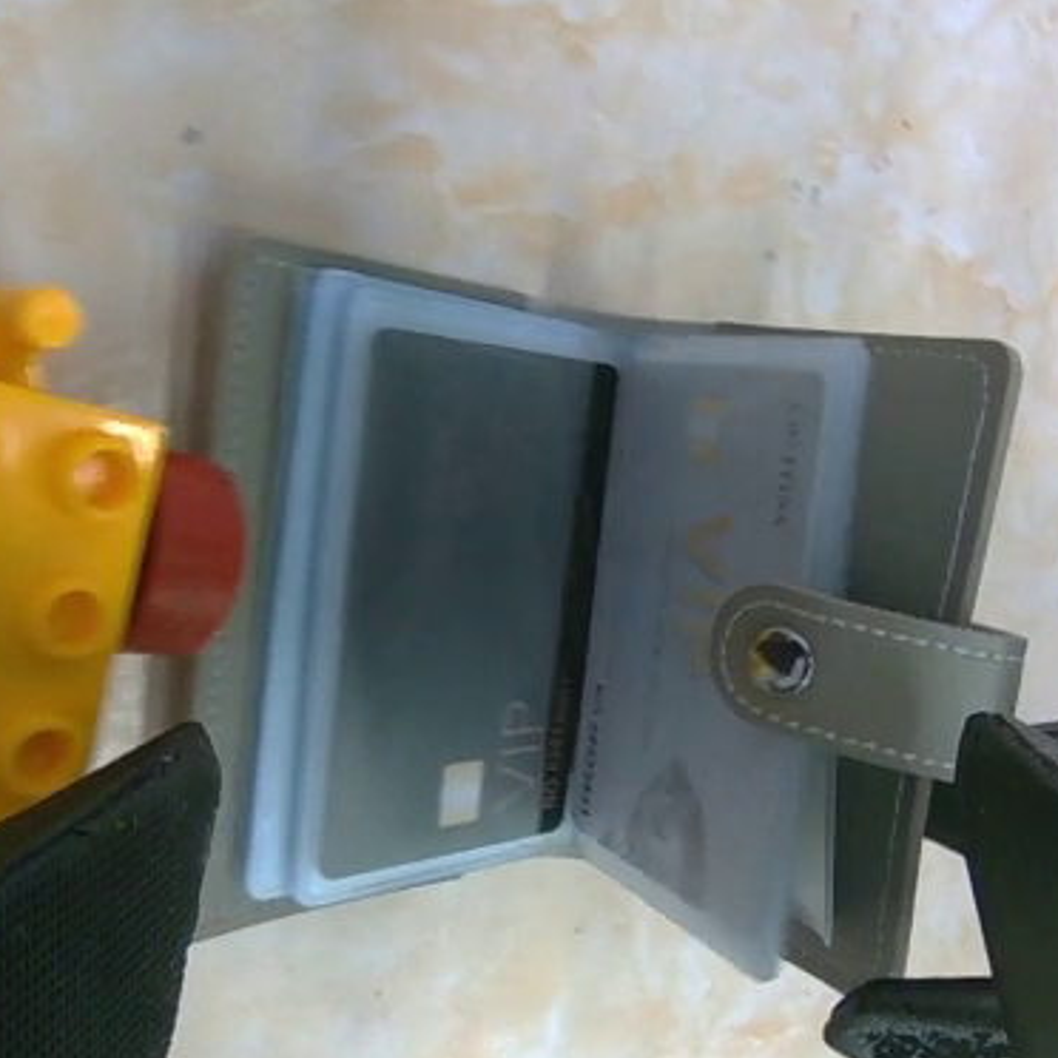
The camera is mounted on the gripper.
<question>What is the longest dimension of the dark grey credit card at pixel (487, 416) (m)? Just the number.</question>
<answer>0.086</answer>
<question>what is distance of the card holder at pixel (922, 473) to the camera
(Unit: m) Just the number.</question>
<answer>0.176</answer>
